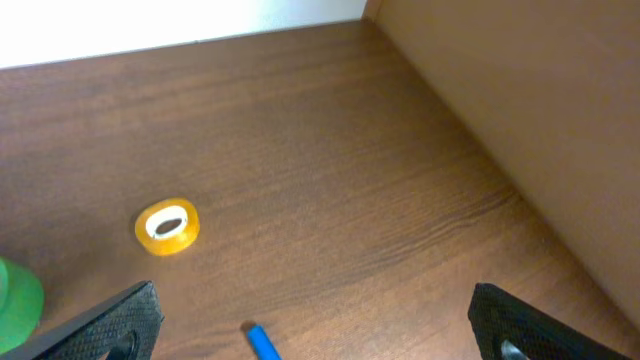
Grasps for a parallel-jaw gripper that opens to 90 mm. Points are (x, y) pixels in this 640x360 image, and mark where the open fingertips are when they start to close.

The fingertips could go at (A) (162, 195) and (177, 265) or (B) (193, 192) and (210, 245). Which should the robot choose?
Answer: A

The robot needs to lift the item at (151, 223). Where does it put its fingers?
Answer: [[129, 247], [206, 210]]

